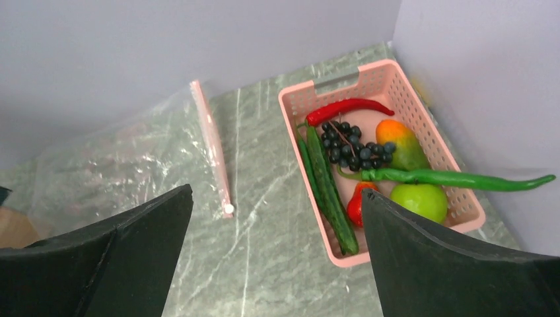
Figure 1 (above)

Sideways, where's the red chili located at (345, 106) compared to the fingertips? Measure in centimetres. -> right: 11.4cm
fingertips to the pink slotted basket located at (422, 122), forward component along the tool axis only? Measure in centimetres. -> ~24.6cm
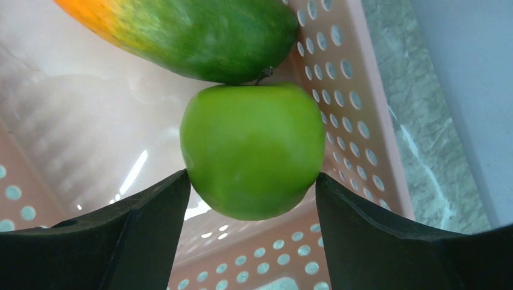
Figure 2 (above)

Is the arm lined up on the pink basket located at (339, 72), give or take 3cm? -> no
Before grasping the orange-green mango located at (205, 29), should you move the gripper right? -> no
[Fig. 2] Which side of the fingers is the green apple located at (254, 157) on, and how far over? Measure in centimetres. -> right: 0.3cm
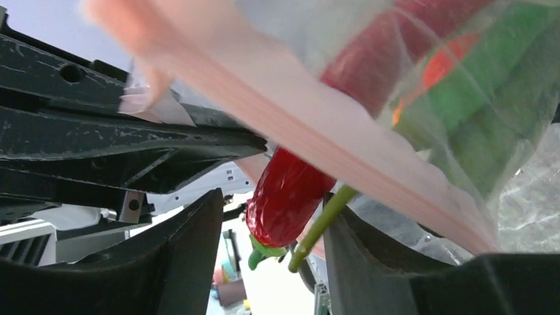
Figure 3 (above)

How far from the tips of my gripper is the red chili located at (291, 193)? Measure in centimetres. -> ~1.0cm
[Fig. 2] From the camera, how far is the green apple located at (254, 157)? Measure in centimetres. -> ~11.6cm
